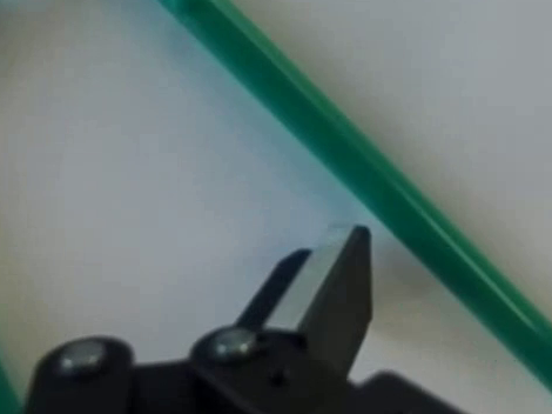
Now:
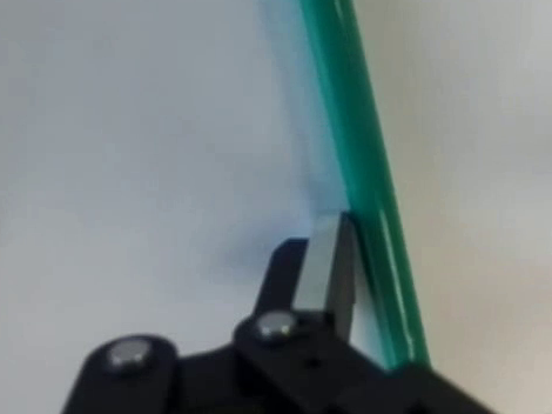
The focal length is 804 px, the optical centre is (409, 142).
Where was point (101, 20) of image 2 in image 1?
out of view
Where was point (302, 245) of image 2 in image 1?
on the gripper
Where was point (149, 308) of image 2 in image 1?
out of view
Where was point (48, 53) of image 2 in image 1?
out of view
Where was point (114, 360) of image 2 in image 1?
on the gripper
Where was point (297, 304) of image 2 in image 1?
on the gripper
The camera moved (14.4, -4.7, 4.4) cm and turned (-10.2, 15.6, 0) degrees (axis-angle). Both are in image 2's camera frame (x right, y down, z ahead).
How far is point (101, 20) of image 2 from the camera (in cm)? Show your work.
Same point in image 1: out of view, so can't triangulate
Depth ≈ 13.4 cm
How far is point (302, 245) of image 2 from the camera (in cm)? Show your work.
Same point in image 1: it moves with the camera, so can't triangulate
Depth ≈ 14.3 cm
